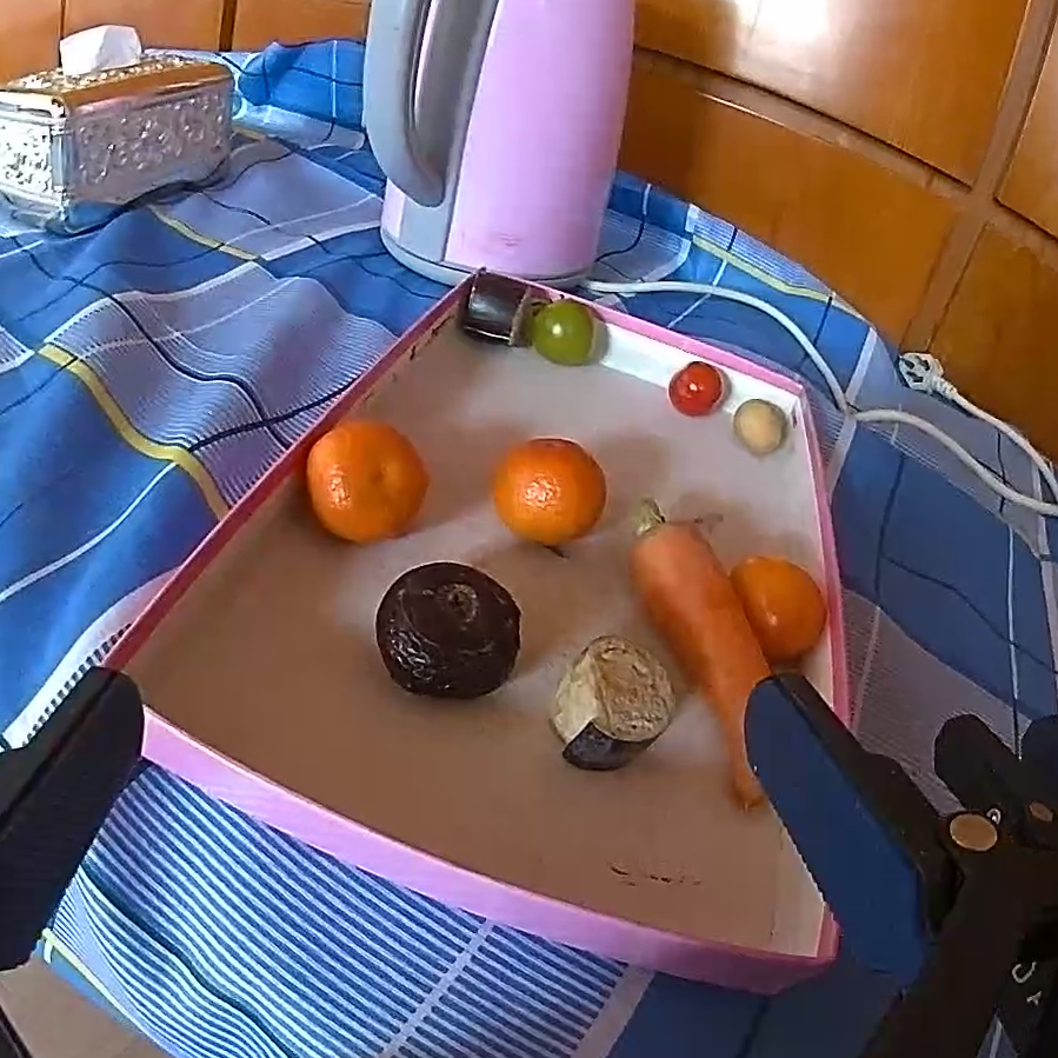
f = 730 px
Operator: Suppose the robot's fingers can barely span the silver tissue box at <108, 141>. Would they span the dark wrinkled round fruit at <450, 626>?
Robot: Yes.
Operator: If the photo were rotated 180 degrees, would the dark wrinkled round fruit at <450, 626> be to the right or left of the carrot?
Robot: Right.
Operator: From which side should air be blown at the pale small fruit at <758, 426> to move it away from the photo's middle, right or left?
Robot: Left.
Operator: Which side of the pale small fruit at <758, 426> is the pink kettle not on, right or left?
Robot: Right.
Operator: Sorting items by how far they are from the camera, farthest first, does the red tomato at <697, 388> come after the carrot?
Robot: No.
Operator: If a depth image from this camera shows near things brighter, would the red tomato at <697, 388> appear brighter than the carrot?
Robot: No.
